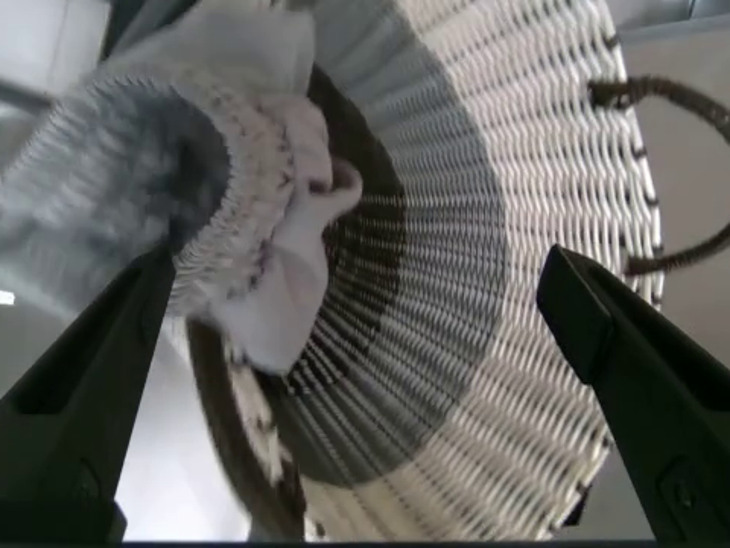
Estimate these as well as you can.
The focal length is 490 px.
**Estimate the distance between the camera and the spot at pixel (443, 493).**
46.1 cm.

**Which one is less deep in the scene, the spot at pixel (344, 108) or the spot at pixel (168, 481)?**
The spot at pixel (344, 108).

**Tell me how far it is between the spot at pixel (370, 29) and the spot at pixel (482, 203).**
19.0 cm.

**How far does the spot at pixel (482, 203) lie from the point of view of this shot?**
48.8 cm.

**Range to the spot at pixel (467, 283)?**
52.9 cm.

**Give me the depth of the spot at pixel (370, 29).**
42.0 cm.

